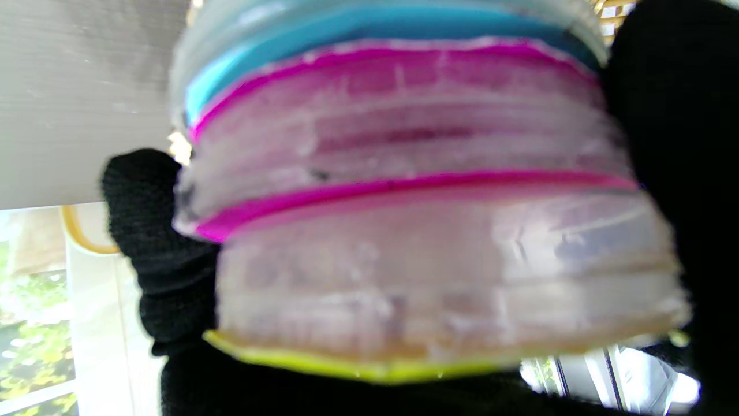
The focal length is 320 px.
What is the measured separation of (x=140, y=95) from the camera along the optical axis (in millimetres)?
225

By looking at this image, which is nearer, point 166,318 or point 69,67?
point 166,318

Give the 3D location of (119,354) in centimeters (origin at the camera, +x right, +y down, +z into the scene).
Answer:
(-32.6, 18.9, 39.6)

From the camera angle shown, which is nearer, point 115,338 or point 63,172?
point 63,172

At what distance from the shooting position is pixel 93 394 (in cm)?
37.1

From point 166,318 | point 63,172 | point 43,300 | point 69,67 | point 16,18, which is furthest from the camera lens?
point 43,300

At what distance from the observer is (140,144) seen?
298 mm

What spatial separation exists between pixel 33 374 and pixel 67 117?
13.00 inches

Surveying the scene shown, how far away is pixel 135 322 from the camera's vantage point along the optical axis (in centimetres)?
41.4

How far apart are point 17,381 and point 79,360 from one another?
0.055 metres

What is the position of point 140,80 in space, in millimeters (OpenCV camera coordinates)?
(-158, -85, 210)

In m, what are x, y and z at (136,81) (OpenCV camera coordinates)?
(-0.161, -0.084, 0.210)

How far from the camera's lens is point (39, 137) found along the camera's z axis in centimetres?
24.3

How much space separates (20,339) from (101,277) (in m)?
0.096

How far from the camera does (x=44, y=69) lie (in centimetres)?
18.0

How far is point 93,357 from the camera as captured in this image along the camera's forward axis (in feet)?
1.255

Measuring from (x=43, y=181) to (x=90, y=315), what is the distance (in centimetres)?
18.2

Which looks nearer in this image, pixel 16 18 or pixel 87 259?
pixel 16 18

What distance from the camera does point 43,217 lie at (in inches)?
15.94

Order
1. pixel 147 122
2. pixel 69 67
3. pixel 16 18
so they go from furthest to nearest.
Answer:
pixel 147 122 → pixel 69 67 → pixel 16 18

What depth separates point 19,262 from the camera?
1.251 ft

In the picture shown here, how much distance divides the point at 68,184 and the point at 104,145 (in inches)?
4.62
